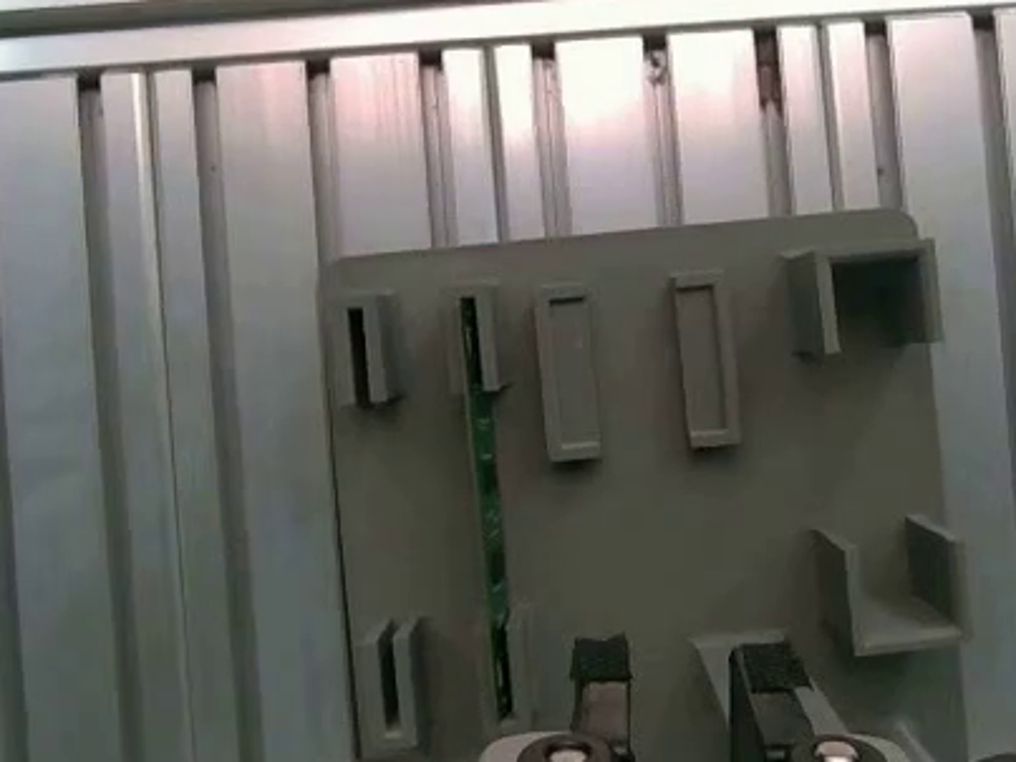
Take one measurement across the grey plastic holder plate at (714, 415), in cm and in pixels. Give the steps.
True span ≈ 20.0 cm
Edges: (346, 575), (937, 521)
Apparent span = sqrt((937 - 346)^2 + (575 - 521)^2) = 593 px
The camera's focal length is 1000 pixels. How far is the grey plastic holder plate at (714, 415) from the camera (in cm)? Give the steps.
Depth = focal length * true span / apparent span = 1000 * 20.0 / 593 = 33.7 cm
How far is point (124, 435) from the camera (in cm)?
34.4
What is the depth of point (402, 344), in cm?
33.9
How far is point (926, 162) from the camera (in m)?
0.357
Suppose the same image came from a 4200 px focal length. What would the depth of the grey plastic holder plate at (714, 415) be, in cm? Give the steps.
Depth = focal length * true span / apparent span = 4200 * 20.0 / 593 = 141.7 cm
